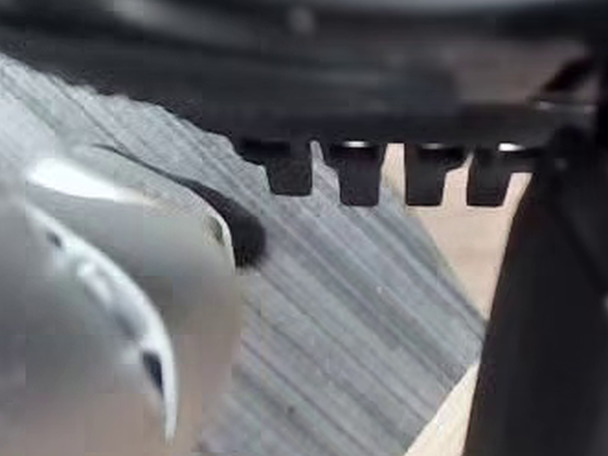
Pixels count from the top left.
> how far away is pixel 259,225 from the camera in this shot
Tell me briefly.
Around 59.3 centimetres.
> How far is pixel 164,438 located from pixel 193,394? Tell me briefly.
It's about 1.8 centimetres.
> How much distance separates the camera from pixel 22,260? Tell me briefly.
That's 12.2 centimetres.
> Pixel 94,423 — depth? Tell me briefly.
Estimated at 12.1 centimetres.
> What's the distance to pixel 118,250 from the camera position? Tell me briefly.
Close to 15.0 centimetres.
> is pixel 371,453 closer than 30 centimetres to the camera
Reply YES or NO.
NO
> please estimate depth for pixel 193,394
Tell me briefly.
It's about 15.9 centimetres away.
> Tell me the distance from the viewpoint to pixel 164,438. Tell me briefly.
The camera is 14.2 centimetres from pixel 164,438.
